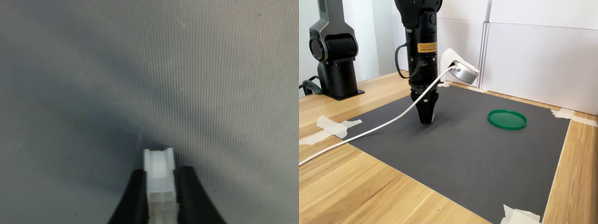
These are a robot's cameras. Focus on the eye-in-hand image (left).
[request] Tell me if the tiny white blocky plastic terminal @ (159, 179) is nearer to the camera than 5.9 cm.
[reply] No
